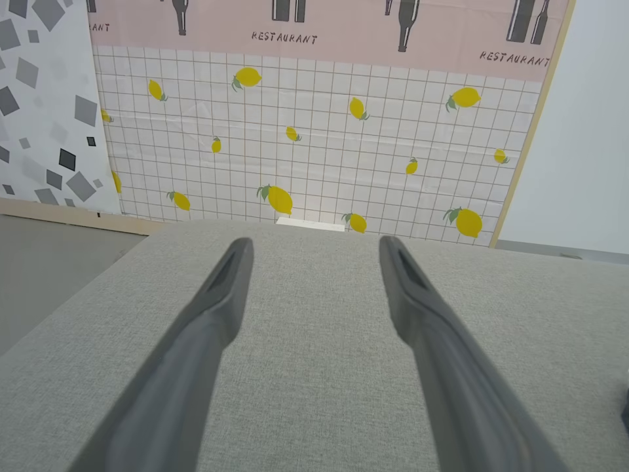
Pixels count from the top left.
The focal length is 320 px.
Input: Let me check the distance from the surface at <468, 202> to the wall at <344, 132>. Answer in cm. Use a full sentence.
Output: The surface at <468, 202> and the wall at <344, 132> are 42.6 centimetres apart.
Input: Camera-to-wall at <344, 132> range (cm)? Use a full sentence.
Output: The distance between the lens and the wall at <344, 132> is 91.0 centimetres.
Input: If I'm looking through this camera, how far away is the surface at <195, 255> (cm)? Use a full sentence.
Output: Measured from the camera, the surface at <195, 255> is 42.6 centimetres away.
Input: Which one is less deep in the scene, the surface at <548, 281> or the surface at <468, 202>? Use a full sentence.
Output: Between the surface at <548, 281> and the surface at <468, 202>, the one closer to the camera is the surface at <548, 281>.
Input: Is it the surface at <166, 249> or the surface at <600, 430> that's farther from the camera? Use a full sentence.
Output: Of the surface at <166, 249> and the surface at <600, 430>, the camera is farther from the surface at <166, 249>.
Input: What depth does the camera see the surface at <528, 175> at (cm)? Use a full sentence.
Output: In camera coordinates, the surface at <528, 175> has a depth of 106.1 centimetres.
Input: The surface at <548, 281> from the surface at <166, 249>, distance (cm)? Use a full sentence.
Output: Between the surface at <548, 281> and the surface at <166, 249>, the distance is 51.5 centimetres.
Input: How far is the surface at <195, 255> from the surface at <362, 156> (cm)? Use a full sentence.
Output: The segment joining the surface at <195, 255> and the surface at <362, 156> has a length of 64.7 centimetres.
